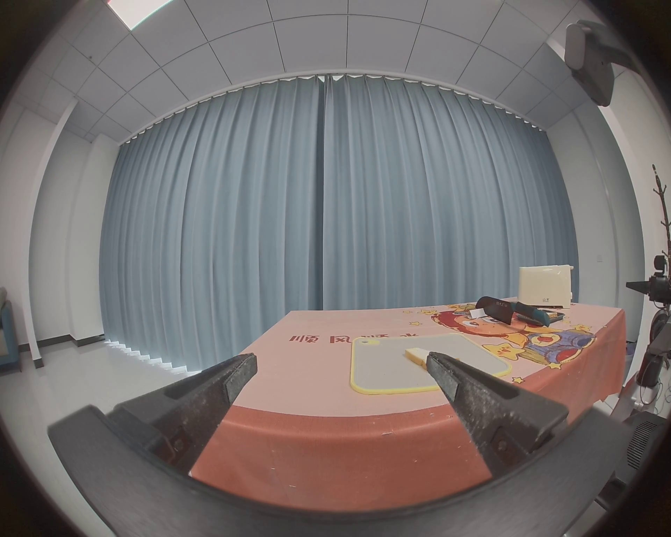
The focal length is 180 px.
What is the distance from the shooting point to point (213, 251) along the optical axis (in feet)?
4.138

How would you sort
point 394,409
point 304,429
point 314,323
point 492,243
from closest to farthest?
1. point 304,429
2. point 394,409
3. point 314,323
4. point 492,243

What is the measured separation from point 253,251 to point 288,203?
1.410 feet

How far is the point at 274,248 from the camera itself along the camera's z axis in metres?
1.250

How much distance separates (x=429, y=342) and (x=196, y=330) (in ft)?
5.467

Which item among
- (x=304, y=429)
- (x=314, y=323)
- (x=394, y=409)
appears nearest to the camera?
(x=304, y=429)

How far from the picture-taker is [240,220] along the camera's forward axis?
4.151 feet

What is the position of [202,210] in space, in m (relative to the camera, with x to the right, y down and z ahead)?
(-1.110, -0.486, 1.266)

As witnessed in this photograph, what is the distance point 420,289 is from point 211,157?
207.0 centimetres

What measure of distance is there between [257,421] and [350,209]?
1.249 meters

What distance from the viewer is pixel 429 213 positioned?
1.237 metres

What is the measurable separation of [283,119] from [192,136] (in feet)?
3.279

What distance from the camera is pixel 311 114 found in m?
1.254

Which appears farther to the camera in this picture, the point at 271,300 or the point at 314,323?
the point at 271,300

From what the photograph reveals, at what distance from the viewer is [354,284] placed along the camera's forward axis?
4.040ft

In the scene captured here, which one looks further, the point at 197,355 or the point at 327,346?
the point at 197,355

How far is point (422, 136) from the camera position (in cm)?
124.7

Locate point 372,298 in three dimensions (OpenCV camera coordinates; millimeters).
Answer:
(252, 205, 1252)

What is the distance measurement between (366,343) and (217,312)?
4.416ft

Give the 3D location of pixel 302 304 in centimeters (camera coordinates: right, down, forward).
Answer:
(-22.6, 24.2, 121.4)

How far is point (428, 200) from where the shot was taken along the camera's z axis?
4.058 ft

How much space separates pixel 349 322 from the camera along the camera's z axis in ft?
1.819

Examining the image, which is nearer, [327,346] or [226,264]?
[327,346]
